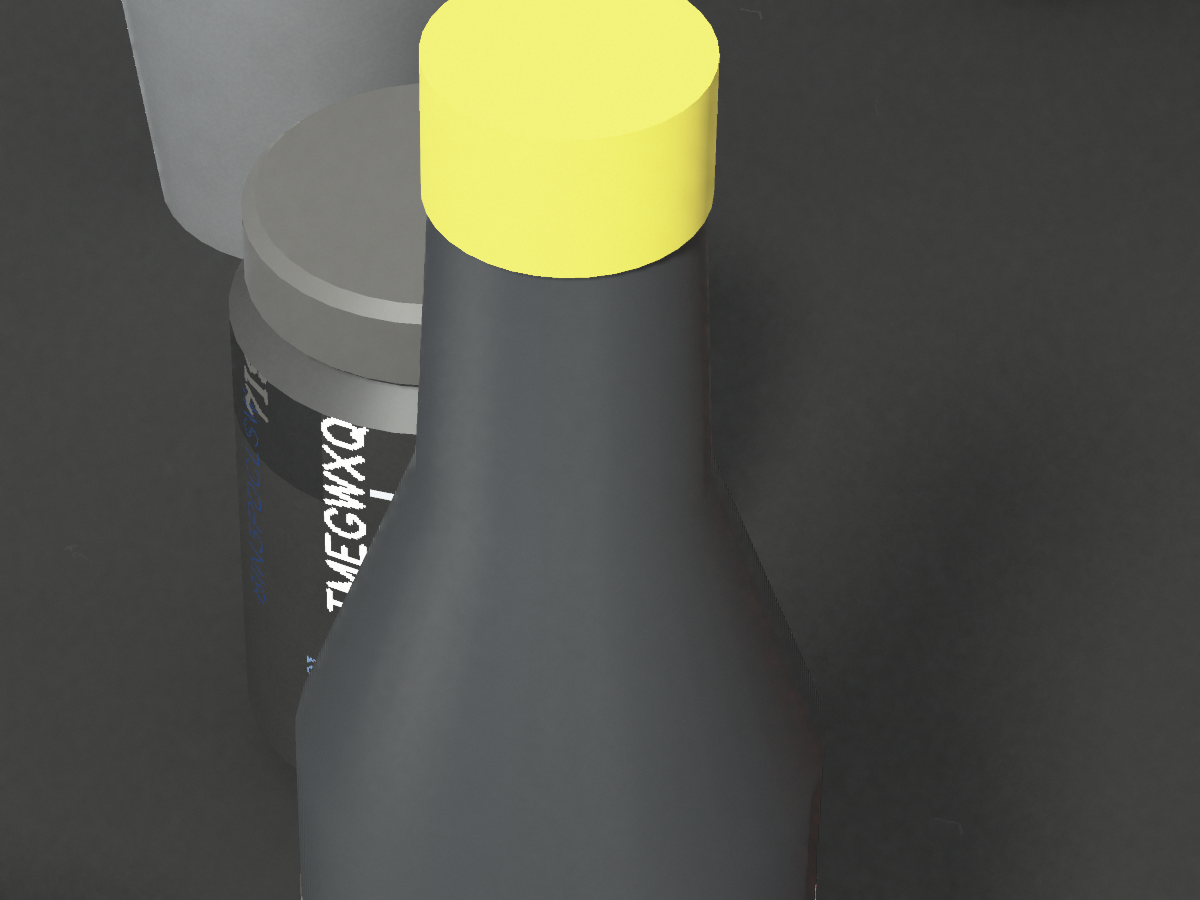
Is the camera closer to the point at 704,890 than to the point at 135,274?

yes

Please tell me the depth of the point at 300,391 as seen from the camera. Reply in plain English.

The point at 300,391 sits about 25.2 inches away.

Which of the point at 755,581 and the point at 903,483 is at the greater distance from the camera? Reply in plain English.

The point at 903,483 is further.

Depth comparison between the point at 739,756 and the point at 1110,425: which is farther? Reply in plain English.

The point at 1110,425.

